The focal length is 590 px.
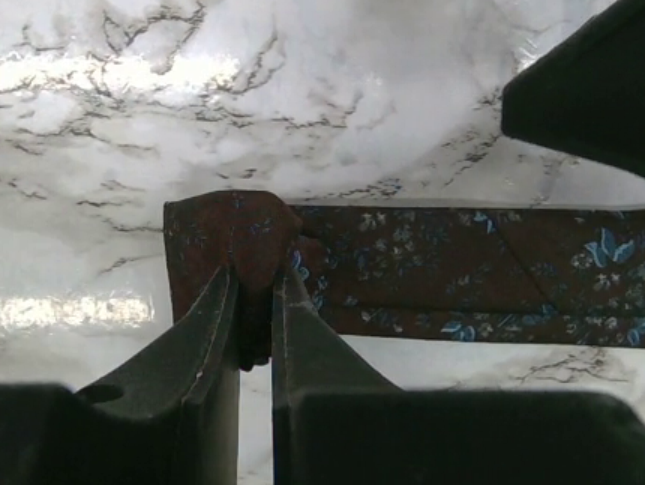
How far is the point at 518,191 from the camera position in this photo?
7.78 inches

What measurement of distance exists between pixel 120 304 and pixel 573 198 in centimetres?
15.3

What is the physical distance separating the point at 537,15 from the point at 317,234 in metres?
0.100

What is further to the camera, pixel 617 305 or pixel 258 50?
pixel 617 305

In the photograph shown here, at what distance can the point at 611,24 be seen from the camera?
0.108 m

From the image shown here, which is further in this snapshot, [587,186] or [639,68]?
[587,186]

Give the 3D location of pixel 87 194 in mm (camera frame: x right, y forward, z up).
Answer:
(-74, 179, 15)

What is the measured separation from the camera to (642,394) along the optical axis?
0.710 ft

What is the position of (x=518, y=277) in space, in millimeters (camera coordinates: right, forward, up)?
(63, 195, -11)

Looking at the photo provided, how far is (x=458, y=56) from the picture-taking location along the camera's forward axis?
0.614 ft

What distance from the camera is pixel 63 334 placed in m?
0.186

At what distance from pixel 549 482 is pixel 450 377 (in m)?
0.180

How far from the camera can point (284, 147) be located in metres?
0.185

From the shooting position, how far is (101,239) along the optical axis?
0.598ft

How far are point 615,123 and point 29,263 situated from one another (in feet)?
0.544

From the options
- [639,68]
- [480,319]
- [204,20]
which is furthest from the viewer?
[480,319]

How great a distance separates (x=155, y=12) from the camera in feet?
0.566

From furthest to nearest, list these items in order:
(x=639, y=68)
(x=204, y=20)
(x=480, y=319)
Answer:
(x=480, y=319) > (x=204, y=20) > (x=639, y=68)

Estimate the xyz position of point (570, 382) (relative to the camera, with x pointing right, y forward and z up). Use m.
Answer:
(0.086, 0.212, -0.048)

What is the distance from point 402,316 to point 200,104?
0.094 metres

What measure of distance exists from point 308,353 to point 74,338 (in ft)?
0.407

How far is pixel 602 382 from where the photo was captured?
0.214 meters
